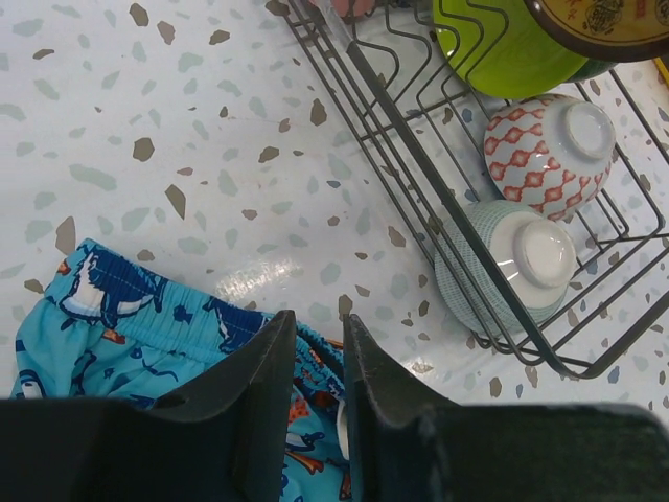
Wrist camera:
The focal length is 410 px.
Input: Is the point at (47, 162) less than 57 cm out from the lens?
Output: yes
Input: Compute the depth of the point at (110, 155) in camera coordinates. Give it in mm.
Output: I'd estimate 289 mm.
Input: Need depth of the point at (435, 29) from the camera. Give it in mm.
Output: About 375 mm.
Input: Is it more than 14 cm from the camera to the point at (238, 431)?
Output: no
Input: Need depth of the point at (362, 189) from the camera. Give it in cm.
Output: Around 34.2 cm.
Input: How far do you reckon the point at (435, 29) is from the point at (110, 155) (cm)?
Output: Looks like 30.0 cm.
